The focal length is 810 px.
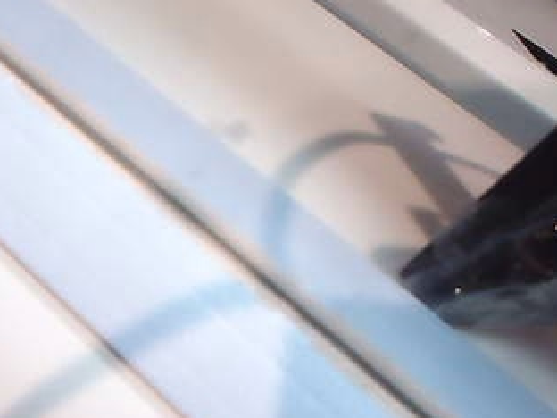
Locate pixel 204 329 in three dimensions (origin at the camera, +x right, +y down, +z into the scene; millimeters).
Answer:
(-9, 15, 102)

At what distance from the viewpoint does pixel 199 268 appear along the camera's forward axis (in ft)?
0.34

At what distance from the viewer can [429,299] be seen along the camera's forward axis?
10.7cm

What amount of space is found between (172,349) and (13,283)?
0.02 metres

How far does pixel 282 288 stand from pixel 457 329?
2.4 cm

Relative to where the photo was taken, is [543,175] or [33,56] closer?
[543,175]

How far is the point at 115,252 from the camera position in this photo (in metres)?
0.11

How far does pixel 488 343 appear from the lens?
107 millimetres

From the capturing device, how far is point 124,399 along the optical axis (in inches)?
4.09

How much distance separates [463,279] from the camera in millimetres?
101

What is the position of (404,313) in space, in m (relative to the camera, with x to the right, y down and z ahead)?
(0.016, 0.014, 0.106)

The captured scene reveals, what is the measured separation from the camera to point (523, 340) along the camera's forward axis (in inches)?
4.32

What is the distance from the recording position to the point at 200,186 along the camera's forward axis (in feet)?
0.36

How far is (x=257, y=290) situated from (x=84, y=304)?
0.02 meters

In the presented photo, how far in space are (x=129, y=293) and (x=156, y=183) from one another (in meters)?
0.02

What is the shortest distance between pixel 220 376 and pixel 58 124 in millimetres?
41

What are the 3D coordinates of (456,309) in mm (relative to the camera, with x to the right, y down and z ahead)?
(23, 13, 104)

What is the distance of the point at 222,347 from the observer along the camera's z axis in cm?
10.1
